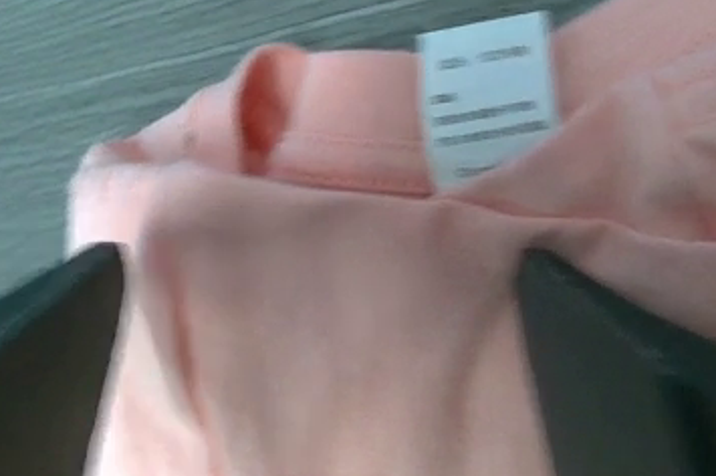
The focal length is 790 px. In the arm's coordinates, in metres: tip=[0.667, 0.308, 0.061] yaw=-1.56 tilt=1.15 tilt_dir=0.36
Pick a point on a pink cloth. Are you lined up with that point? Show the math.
Pink cloth: at (299, 301)
Spot straight below the gripper: (353, 271)
Offset right in the picture ≈ -0.012 m
Offset up in the picture ≈ -0.006 m
Picture right, in the arm's axes = (cos(yaw), sin(yaw)) = (cos(-1.56), sin(-1.56)) = (0.011, -1.000)
Picture up, in the arm's axes = (-sin(yaw), cos(yaw)) = (1.000, 0.011)
Move = offset right × picture right + offset up × picture up = -0.012 × (0.011, -1.000) + (-0.006) × (1.000, 0.011) = (-0.006, 0.012) m
New position = tip + move = (0.667, 0.308) + (-0.006, 0.012) = (0.661, 0.320) m
Length of the move = √((-0.006)² + 0.012²) = 0.013 m
Lined up (within 0.02 m)? 0.013 < 0.02, so yes
